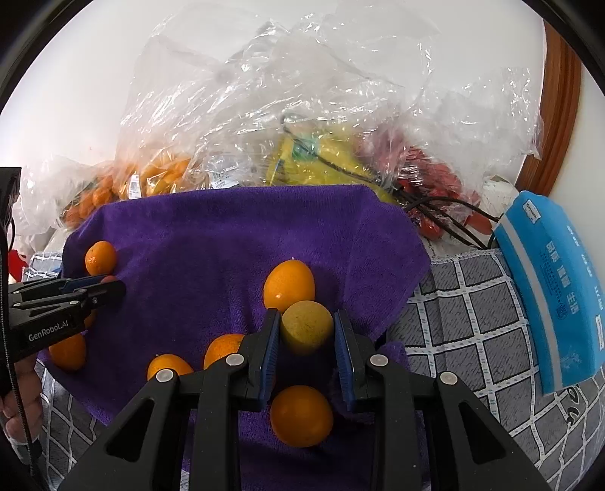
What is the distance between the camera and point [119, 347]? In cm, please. 13.3 centimeters
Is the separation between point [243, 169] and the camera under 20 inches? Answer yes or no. yes
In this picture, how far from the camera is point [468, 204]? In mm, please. 182 millimeters
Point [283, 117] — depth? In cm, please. 19.8 centimeters
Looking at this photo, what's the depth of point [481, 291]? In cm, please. 14.0 centimeters
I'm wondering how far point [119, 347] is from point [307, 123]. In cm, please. 25.6 centimeters
